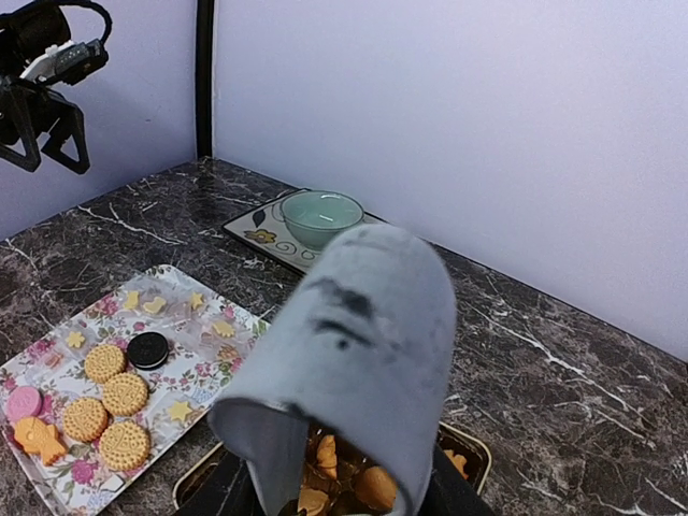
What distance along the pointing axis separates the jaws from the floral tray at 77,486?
About 5.2 centimetres along the axis.
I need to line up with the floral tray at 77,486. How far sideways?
21.9 centimetres left, more or less.
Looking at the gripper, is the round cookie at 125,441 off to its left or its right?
I'd say left.
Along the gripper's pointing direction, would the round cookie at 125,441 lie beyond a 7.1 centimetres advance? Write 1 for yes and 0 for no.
1
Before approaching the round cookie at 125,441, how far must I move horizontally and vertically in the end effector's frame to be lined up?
Move the gripper 18.2 centimetres left and 16.6 centimetres down.
